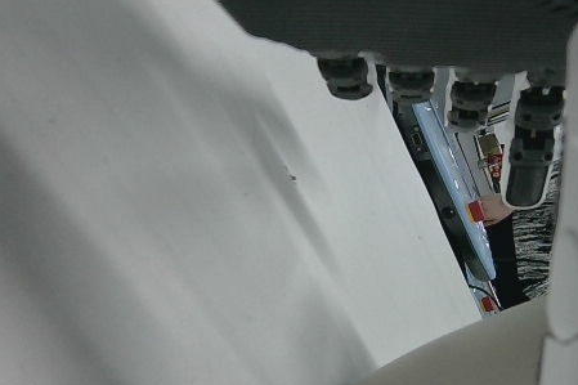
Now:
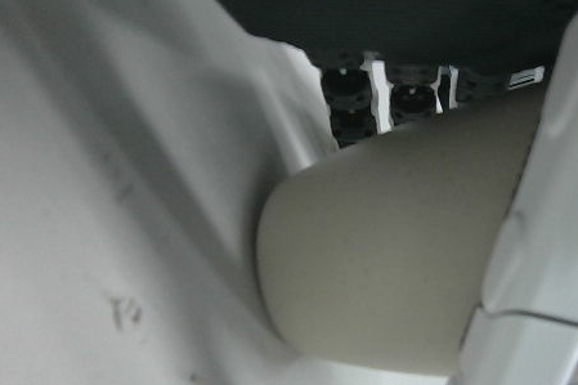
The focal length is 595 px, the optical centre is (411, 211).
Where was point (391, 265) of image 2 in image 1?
out of view
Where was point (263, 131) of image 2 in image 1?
[343, 332]
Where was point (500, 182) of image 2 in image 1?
out of view
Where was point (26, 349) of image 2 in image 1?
out of view
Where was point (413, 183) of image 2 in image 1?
out of view
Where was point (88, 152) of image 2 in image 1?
out of view
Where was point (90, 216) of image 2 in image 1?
out of view
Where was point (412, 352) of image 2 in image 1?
out of view
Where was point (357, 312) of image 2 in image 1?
out of view
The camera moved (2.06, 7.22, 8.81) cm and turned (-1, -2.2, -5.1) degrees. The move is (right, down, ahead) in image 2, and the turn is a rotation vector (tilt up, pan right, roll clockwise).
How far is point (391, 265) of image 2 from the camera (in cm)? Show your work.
In image 1: out of view, so can't triangulate
Depth by eye ~ 12.2 cm
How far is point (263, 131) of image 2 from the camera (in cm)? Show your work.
In image 1: (343, 332)
Lens distortion: small
With the camera's turn undone = (343, 332) rotated by (1, 2.2, 5.1) degrees = (356, 315)
Shift in y = 315 - 131 = 184 px
Pixels from centre = 315 - 211 = 104 px
Depth = (focal length * move down - pixels from centre * move ahead) / shift = (595 * 7.22 - 104 * 8.81) / 184 = (4295.9 - 916.24) / 184 = 3379.66 / 184 = 18.4 cm
